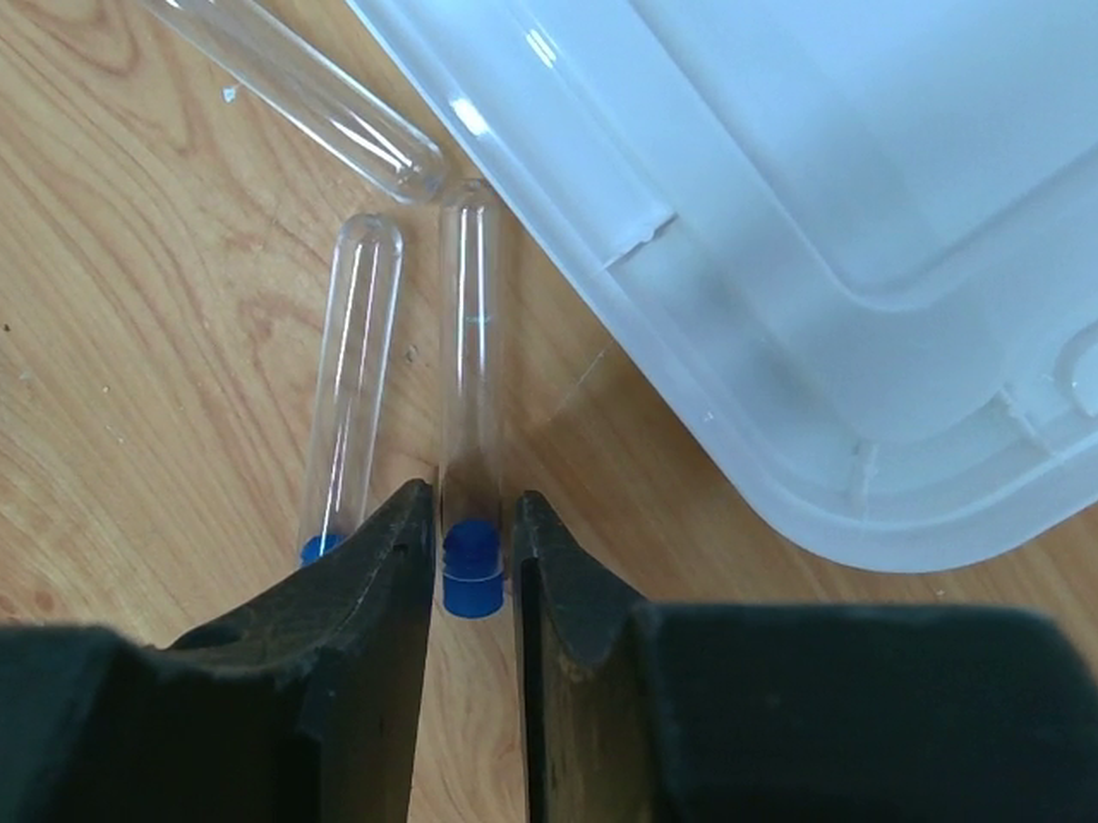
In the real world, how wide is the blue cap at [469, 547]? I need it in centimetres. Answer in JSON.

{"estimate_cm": 1.1}

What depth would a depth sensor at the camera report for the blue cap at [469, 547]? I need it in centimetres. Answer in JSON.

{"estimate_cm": 15.0}

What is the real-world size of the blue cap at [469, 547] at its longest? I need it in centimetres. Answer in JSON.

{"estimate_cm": 2.1}

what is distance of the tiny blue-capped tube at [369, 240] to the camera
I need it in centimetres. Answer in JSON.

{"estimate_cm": 13.6}

